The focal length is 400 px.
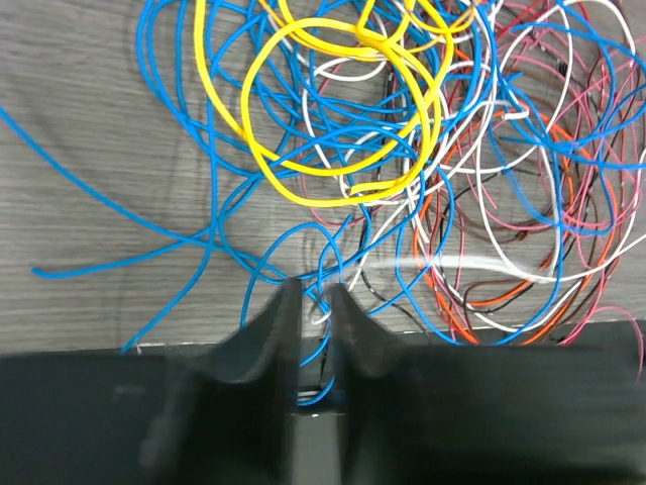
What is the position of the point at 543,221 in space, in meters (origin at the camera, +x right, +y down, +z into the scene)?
(0.136, -0.014, 0.244)

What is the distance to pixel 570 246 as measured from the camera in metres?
0.258

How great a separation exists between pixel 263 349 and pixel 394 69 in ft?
0.496

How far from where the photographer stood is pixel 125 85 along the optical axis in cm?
14.8

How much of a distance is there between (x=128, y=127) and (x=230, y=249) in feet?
0.202

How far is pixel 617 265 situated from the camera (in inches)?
11.18

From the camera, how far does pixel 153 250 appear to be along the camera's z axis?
16.3cm

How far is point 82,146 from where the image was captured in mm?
147

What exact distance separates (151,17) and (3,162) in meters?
0.074

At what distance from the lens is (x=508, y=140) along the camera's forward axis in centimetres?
21.9

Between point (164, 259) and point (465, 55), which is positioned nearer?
point (164, 259)

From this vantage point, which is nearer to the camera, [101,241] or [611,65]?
[101,241]

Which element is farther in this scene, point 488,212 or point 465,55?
point 488,212

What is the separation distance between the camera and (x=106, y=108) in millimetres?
147

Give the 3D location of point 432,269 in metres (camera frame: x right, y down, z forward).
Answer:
(0.059, 0.013, 0.214)

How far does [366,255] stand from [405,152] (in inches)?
2.11

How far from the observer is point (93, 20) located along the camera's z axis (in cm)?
14.1

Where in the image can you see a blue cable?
(317, 354)
